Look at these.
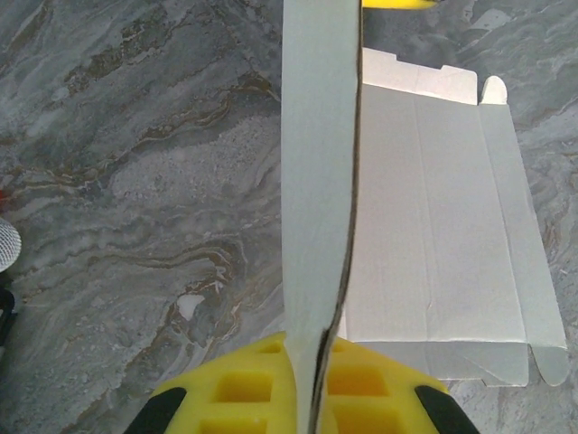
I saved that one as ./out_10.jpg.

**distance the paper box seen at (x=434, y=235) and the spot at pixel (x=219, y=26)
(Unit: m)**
0.273 meters.

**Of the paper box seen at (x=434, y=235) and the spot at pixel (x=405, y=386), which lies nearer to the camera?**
The spot at pixel (x=405, y=386).

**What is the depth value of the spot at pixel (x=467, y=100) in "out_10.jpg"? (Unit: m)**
0.294 meters.

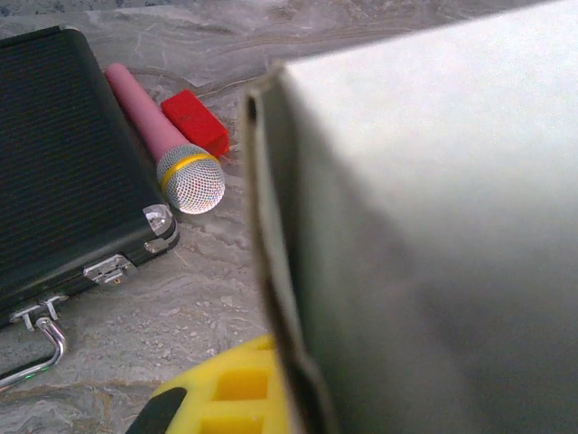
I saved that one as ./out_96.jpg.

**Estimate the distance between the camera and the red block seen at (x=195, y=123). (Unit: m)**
0.306 meters.

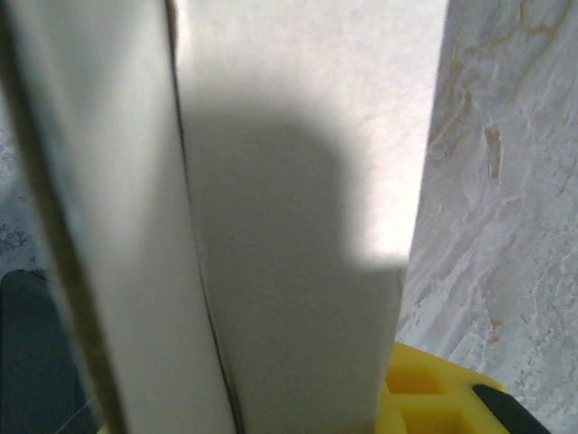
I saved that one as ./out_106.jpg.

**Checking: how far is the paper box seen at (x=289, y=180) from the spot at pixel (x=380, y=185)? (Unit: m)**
0.013 meters.

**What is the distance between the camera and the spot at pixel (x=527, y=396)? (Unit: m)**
0.152 meters.

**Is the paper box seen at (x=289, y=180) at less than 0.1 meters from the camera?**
Yes.

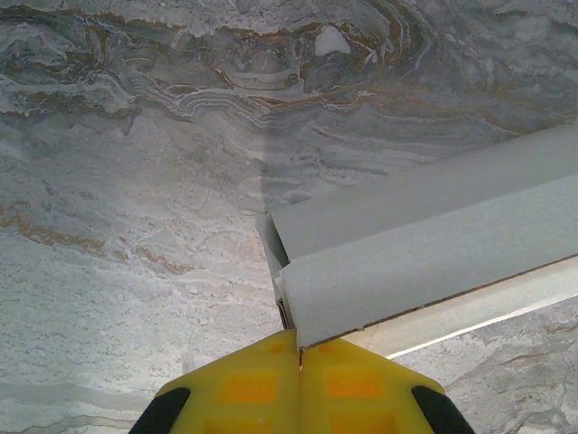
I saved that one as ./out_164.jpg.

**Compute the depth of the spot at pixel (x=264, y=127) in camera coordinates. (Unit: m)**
0.216 meters.

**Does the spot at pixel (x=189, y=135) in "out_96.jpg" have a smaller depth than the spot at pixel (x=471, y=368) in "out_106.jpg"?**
No.

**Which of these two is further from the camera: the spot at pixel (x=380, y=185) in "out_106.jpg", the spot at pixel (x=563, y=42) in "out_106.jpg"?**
The spot at pixel (x=563, y=42) in "out_106.jpg".

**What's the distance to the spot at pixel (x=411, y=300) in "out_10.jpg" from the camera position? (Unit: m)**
0.233 meters.

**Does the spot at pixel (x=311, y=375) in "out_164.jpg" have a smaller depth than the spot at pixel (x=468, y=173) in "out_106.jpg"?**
Yes.

